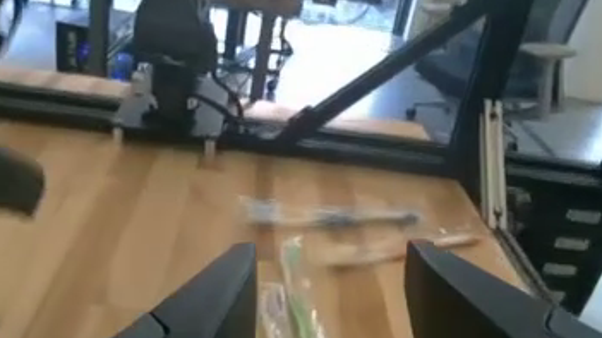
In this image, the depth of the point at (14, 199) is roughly 21 centimetres.
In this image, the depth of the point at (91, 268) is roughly 43 centimetres.
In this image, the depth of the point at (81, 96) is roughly 69 centimetres.
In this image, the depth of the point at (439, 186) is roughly 67 centimetres.
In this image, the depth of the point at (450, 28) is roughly 61 centimetres.
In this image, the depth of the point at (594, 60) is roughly 392 centimetres.
